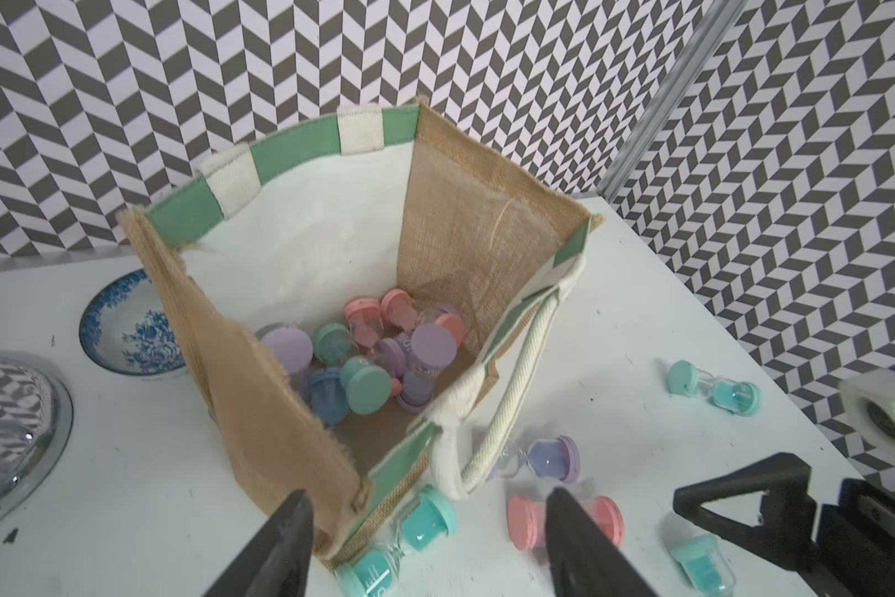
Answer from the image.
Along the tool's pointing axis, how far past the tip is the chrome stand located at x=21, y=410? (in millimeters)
174mm.

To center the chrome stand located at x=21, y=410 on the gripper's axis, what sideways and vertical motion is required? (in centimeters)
Left 32cm; down 15cm.

